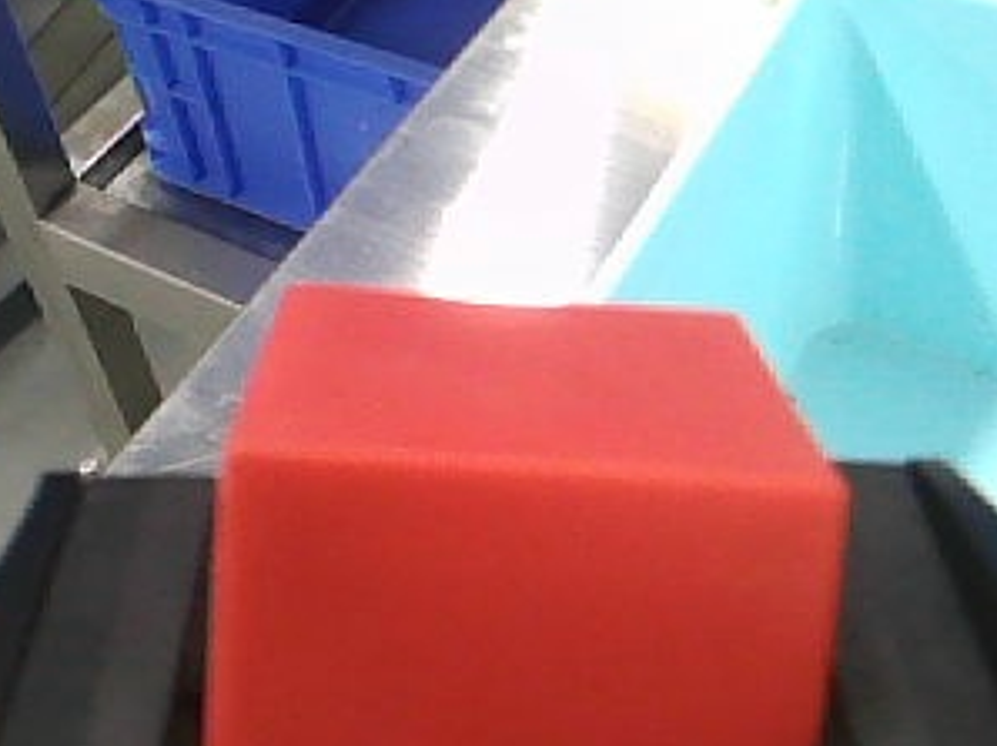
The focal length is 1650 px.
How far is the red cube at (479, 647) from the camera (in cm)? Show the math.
Actual size ≈ 3.4 cm
Edges: (210, 631), (831, 670)
Size in pixels = √((831 − 210)² + (670 − 631)²) = 622 px
Depth = focal length × actual size ÷ size in pixels = 1650 × 3.4 ÷ 622 = 9.0 cm
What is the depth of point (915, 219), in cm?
35.6
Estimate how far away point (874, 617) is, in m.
0.094
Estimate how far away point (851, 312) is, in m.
0.388
